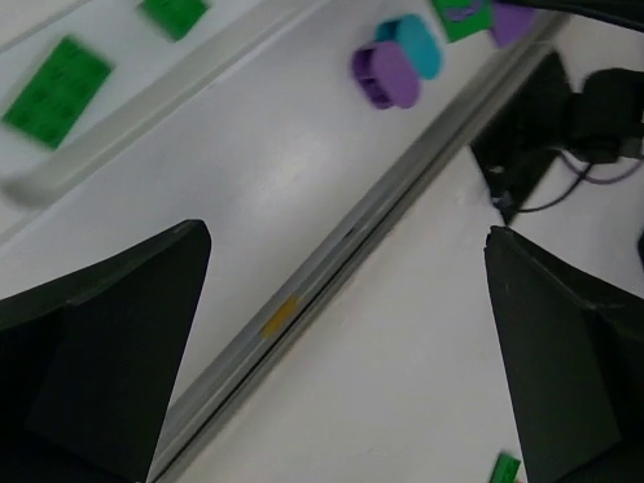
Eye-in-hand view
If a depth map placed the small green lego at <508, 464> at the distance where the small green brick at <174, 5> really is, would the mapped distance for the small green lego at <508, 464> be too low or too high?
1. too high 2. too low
2
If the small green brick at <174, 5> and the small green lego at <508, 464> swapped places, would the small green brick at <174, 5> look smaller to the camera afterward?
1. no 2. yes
2
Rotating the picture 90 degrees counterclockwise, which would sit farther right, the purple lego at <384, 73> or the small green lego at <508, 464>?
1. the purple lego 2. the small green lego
2
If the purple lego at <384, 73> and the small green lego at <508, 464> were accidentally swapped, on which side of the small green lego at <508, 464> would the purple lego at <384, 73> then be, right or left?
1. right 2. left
1
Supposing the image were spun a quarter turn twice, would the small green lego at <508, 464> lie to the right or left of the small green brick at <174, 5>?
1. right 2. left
2
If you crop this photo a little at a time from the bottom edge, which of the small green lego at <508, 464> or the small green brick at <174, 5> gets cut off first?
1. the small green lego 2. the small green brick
1
